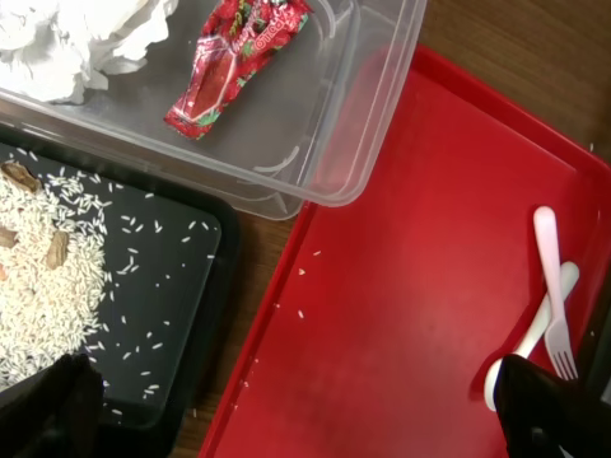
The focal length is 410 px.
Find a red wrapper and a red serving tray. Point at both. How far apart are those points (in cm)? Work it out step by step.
Red wrapper: at (251, 26), depth ≈ 29.0 cm
Red serving tray: at (406, 291), depth ≈ 34.8 cm
Difference across the image ≈ 23.2 cm
Depth difference = 34.8 − 29.0 = 5.8 cm
Straight-line distance = √(difference across the image² + depth difference²) = √(23.2² + 5.8²) = 23.9 cm
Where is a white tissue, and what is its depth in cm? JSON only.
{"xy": [38, 46], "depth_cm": 25.1}
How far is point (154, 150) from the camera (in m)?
0.272
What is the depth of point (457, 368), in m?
0.364
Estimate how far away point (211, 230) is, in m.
0.303
